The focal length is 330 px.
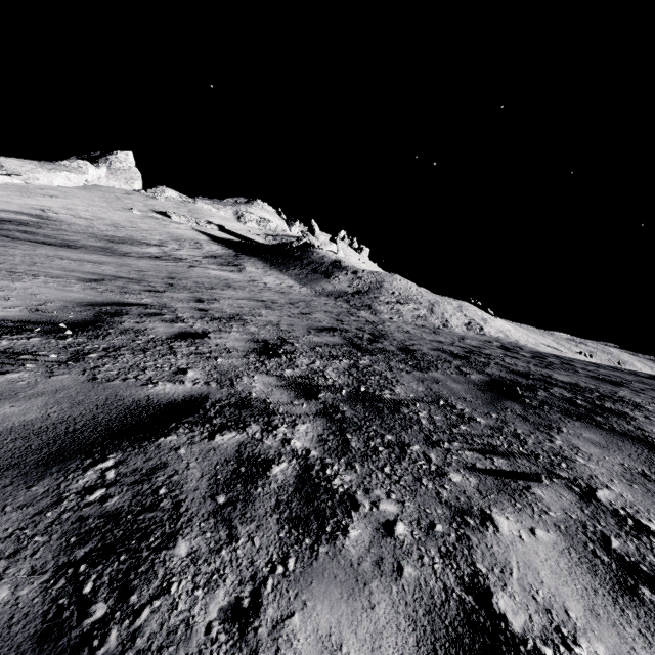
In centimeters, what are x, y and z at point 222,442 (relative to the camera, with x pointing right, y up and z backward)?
(-61, -67, -191)

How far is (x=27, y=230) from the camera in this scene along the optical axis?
15.3 metres

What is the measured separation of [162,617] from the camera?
3.10ft

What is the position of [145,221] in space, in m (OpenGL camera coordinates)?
(-16.42, 9.58, -29.61)

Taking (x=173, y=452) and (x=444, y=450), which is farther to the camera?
(x=444, y=450)

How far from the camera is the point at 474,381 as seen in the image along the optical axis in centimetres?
454

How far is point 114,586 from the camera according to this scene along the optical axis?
1.00 metres

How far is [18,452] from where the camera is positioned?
151cm

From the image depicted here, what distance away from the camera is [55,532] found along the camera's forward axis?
3.77 ft

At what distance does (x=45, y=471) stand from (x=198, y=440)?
2.17ft

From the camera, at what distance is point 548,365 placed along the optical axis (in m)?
7.89

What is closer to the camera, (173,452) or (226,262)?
(173,452)

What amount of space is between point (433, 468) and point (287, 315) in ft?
22.1

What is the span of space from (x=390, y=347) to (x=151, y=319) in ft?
14.1

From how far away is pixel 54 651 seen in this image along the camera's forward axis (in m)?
0.83

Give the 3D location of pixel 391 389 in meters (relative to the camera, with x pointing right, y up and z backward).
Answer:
(0.71, -0.69, -3.63)

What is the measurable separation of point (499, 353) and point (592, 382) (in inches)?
133

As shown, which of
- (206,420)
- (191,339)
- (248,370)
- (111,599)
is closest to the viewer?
(111,599)

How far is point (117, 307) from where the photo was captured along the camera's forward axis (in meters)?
4.97

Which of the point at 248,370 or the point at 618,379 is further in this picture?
the point at 618,379

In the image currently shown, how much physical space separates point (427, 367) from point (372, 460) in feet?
10.7

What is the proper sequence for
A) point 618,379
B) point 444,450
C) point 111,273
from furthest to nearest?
point 111,273 → point 618,379 → point 444,450

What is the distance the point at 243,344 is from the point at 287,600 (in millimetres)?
3512
